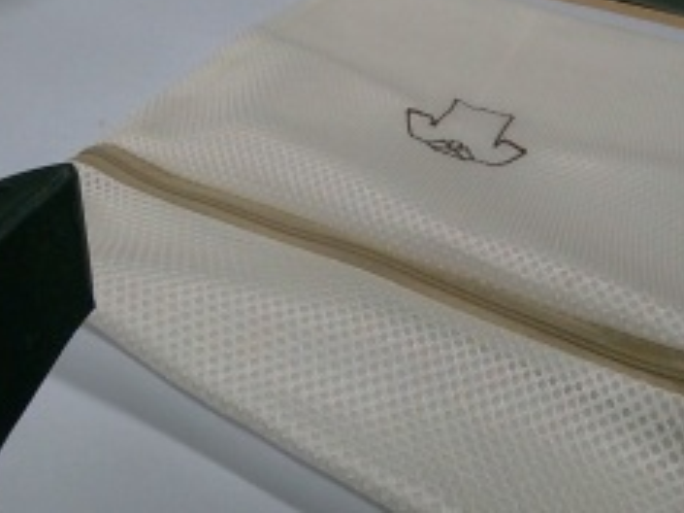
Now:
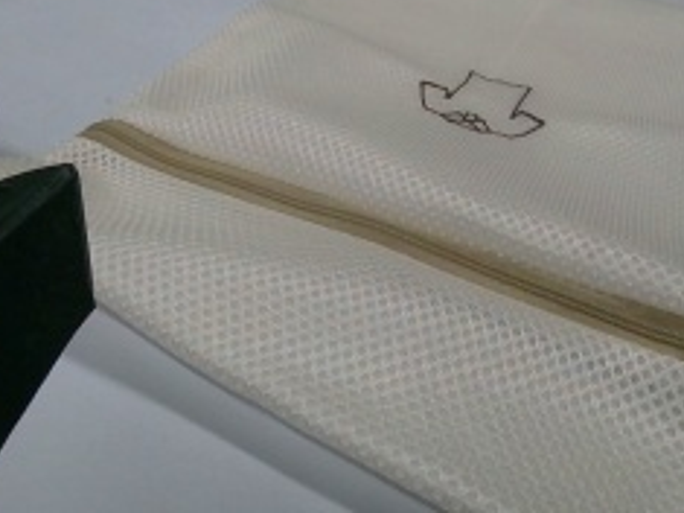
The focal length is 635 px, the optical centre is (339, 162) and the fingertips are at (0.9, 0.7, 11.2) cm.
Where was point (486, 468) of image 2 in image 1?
[468, 491]
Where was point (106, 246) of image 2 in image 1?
[101, 271]
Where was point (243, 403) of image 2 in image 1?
[233, 426]
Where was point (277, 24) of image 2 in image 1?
[268, 50]
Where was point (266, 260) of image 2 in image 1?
[257, 287]
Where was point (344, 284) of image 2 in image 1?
[333, 310]
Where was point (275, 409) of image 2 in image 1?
[265, 432]
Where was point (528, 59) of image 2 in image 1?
[511, 88]
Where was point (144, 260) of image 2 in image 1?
[138, 286]
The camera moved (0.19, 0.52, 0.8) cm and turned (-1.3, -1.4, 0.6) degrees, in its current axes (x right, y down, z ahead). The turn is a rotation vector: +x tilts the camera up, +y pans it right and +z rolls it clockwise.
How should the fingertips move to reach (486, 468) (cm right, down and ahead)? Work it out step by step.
In image 1: (468, 491)
Lens distortion: small
With the camera's turn undone = (468, 491) rotated by (1.3, 1.4, -0.6) degrees = (486, 473)
Parallax in y = 473 - 468 = 5 px, too small to triangulate
Depth: about 16.3 cm
Right of the camera = (x - centre x) * depth / focal length = (486 - 339) * 16.3 / 635 = 3.8 cm
Down from the camera = (y - centre y) * depth / focal length = (468 - 162) * 16.3 / 635 = 7.9 cm
Offset = (right, down, depth) - fingertips = (3.8, 7.9, 16.3) - (0.9, 0.7, 11.2) = (2.9, 7.2, 5.1) cm
If I closed now, would that point be between the fingertips? no
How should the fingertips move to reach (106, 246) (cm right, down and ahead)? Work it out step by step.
In image 1: (101, 271)
Lens distortion: small
With the camera's turn undone = (101, 271) rotated by (1.3, 1.4, -0.6) degrees = (120, 258)
Parallax in x = 120 - 106 = 14 px
Pixels from centre = 120 - 339 = -219 px
Depth = (focal length * move right - pixels from centre * move ahead) / parallax = (635 * 0.19 - (-219) * 0.8) / 14 = (120.65 - (-175.2)) / 14 = 295.85 / 14 = 21.1 cm
Right of the camera = (x - centre x) * depth / focal length = (106 - 339) * 21.1 / 635 = -7.7 cm
Down from the camera = (y - centre y) * depth / focal length = (246 - 162) * 21.1 / 635 = 2.8 cm
Offset = (right, down, depth) - fingertips = (-7.7, 2.8, 21.1) - (0.9, 0.7, 11.2) = (-8.6, 2.1, 9.9) cm
If I closed now, would that point be between the fingertips? no
